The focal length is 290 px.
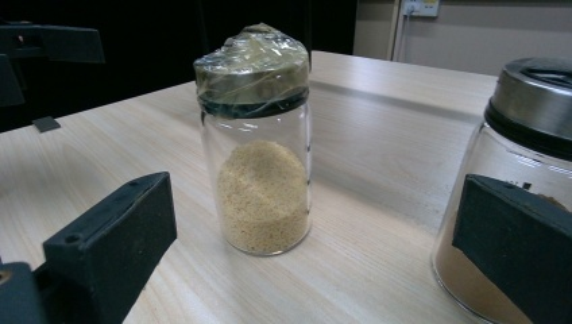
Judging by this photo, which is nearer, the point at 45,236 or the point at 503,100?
the point at 503,100

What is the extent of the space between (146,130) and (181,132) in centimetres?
4.3

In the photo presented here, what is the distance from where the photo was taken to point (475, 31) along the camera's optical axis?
4.552 ft

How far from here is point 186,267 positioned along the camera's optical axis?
0.168m

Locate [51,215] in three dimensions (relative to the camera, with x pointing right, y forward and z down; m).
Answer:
(-0.169, 0.211, 0.039)

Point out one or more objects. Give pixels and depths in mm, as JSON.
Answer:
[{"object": "brown stuff", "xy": [472, 280], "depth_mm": 133}]

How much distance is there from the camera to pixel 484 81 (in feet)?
1.450

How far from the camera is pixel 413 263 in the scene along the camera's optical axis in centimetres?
16.6

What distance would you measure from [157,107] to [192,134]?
0.112 metres

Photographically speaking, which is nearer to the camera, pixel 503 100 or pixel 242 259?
pixel 503 100

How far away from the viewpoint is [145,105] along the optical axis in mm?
397

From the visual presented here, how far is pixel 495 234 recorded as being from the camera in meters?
0.074

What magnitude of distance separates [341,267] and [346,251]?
12 millimetres

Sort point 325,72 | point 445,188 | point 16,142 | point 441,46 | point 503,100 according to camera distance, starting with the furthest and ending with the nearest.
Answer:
point 441,46 → point 325,72 → point 16,142 → point 445,188 → point 503,100

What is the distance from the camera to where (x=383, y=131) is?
1.015 ft

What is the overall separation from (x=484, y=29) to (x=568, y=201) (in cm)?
164.2

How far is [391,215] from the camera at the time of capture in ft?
0.656

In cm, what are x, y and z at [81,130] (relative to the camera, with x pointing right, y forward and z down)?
(-23.6, 33.7, -3.7)
